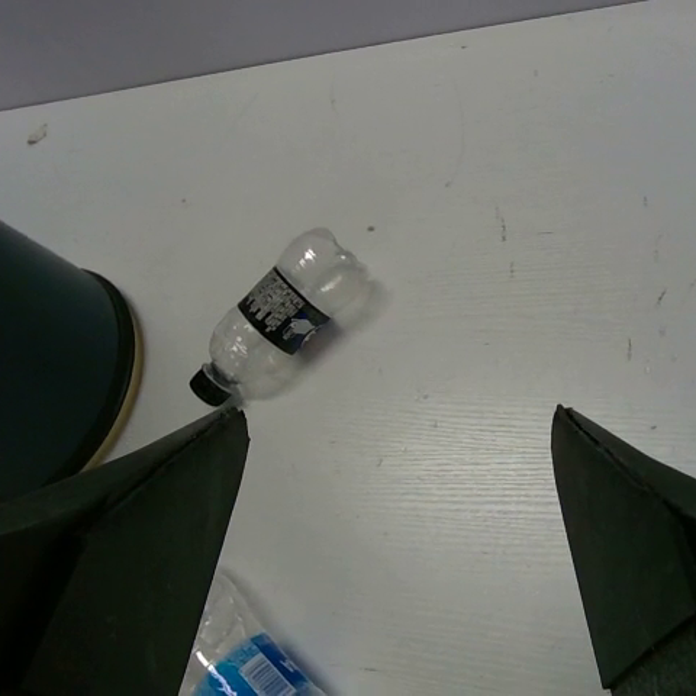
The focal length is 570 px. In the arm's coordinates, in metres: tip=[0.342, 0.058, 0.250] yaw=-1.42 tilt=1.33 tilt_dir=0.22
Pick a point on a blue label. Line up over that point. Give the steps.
Blue label: at (255, 667)
Spot straight below the gripper: (514, 536)
Gap right in the picture ≈ -0.143 m
Gap up in the picture ≈ -0.073 m
Picture right, in the arm's axes = (cos(yaw), sin(yaw)) = (cos(-1.42), sin(-1.42)) = (0.150, -0.989)
Picture up, in the arm's axes = (-sin(yaw), cos(yaw)) = (0.989, 0.150)
Move = gap right × picture right + gap up × picture up = -0.143 × (0.150, -0.989) + (-0.073) × (0.989, 0.150) = (-0.094, 0.130) m
New position = tip + move = (0.342, 0.058) + (-0.094, 0.130) = (0.248, 0.188) m
Distance to move = √((-0.094)² + 0.130²) = 0.160 m
Lined up to begin with (within 0.02 m)? 0.160 ≥ 0.02, so no
